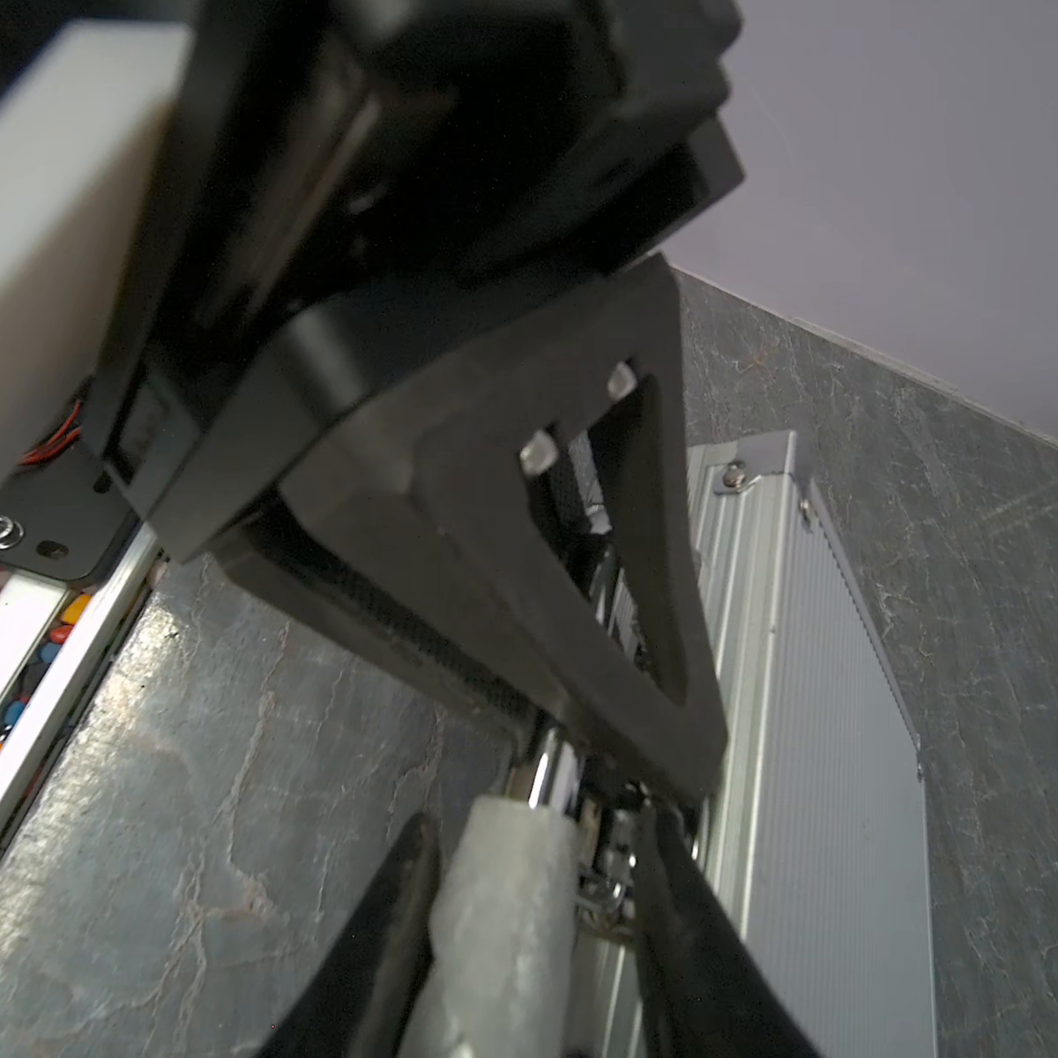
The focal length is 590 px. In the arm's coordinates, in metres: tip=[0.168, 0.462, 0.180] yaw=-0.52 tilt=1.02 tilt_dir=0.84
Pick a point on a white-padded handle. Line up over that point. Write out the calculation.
White-padded handle: at (499, 915)
Going straight down, the gripper lands at: (528, 853)
Offset right in the picture ≈ -0.010 m
Offset up in the picture ≈ -0.007 m
Picture right, in the arm's axes = (cos(yaw), sin(yaw)) = (cos(-0.52), sin(-0.52)) = (0.868, -0.497)
Picture up, in the arm's axes = (-sin(yaw), cos(yaw)) = (0.497, 0.868)
Move = offset right × picture right + offset up × picture up = -0.010 × (0.868, -0.497) + (-0.007) × (0.497, 0.868) = (-0.012, -0.001) m
Target = tip + move = (0.168, 0.462) + (-0.012, -0.001) = (0.156, 0.461) m
Length of the move = √((-0.012)² + (-0.001)²) = 0.012 m
Already lined up (within 0.02 m)? 0.012 < 0.02, so yes
